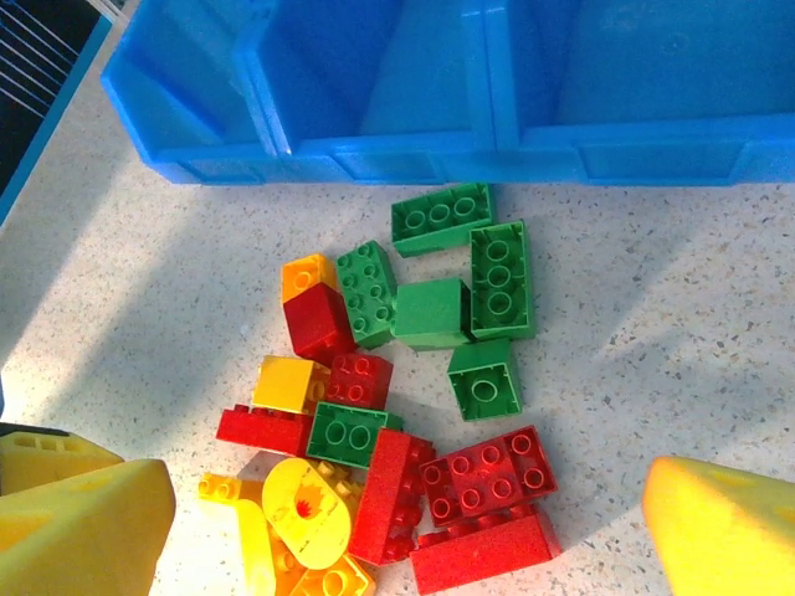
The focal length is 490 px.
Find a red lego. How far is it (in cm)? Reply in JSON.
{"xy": [390, 512], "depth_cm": 23.8}
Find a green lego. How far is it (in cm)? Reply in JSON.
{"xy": [481, 371], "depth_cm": 25.7}
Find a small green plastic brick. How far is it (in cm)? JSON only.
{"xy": [431, 222], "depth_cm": 30.5}
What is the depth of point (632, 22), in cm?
31.2
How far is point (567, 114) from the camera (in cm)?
30.9
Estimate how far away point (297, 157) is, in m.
0.325
